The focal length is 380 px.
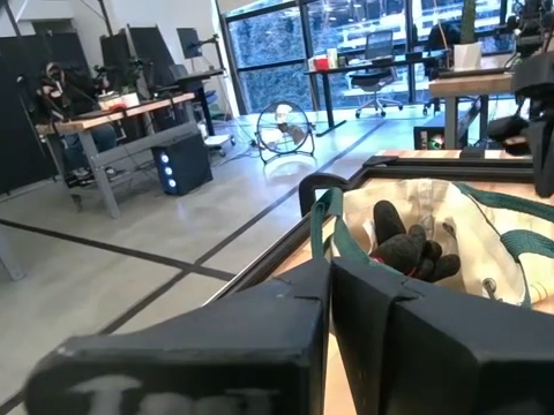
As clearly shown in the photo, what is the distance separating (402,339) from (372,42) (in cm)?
481.4

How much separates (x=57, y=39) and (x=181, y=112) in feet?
5.765

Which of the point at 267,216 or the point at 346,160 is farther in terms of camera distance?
the point at 346,160

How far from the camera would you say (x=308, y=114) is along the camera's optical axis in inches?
201.49

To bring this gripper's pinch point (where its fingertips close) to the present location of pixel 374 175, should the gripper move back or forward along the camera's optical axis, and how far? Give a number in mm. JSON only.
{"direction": "forward", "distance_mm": 648}

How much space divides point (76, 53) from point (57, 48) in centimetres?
20.7

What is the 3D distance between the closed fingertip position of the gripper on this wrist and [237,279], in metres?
0.381

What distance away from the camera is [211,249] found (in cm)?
258.5

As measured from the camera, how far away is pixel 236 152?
4.962 m

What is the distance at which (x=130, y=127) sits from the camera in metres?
3.860

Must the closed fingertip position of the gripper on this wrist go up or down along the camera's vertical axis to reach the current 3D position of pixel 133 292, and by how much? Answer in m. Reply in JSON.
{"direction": "down", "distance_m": 0.486}

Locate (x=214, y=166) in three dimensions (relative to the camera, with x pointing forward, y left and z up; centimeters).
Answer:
(458.1, 75.7, 49.4)

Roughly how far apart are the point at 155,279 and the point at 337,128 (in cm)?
325.0

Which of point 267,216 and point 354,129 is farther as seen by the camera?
point 354,129

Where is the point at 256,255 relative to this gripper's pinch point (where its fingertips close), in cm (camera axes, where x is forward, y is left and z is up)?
(228.9, 14.2, -28.7)

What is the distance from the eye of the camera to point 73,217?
148.20 inches

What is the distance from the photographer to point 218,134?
554.5cm

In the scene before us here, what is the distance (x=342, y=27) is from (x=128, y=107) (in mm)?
2711

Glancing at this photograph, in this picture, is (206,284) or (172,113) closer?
(206,284)

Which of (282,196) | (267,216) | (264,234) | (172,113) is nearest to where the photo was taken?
(264,234)

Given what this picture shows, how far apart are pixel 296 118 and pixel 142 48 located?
181.8 cm

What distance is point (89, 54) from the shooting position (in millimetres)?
4661

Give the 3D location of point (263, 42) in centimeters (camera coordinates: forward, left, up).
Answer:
(523.0, 18.0, 230.7)

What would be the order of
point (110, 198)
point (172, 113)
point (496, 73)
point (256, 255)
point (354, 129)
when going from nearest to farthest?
1. point (496, 73)
2. point (256, 255)
3. point (110, 198)
4. point (172, 113)
5. point (354, 129)

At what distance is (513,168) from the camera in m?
0.633

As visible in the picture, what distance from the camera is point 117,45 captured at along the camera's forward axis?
3.618m

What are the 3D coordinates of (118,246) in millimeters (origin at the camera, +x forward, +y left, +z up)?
(2916, 1214, -298)
